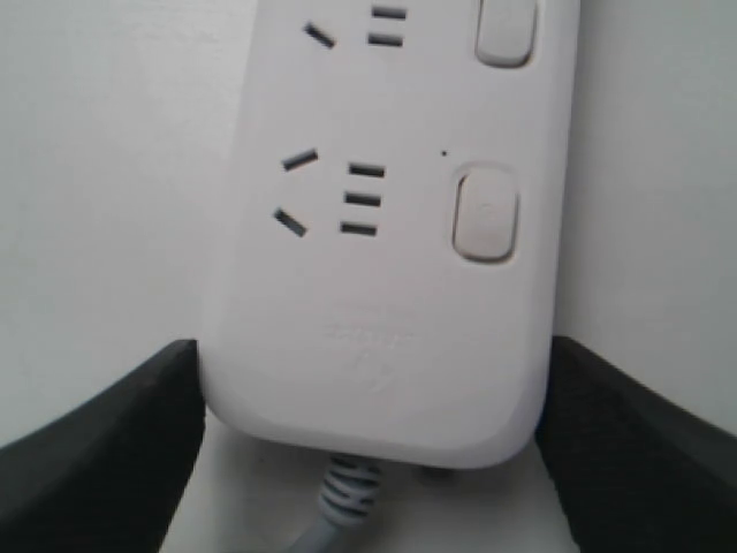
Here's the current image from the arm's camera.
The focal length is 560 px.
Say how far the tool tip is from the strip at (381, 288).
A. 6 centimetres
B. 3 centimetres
B
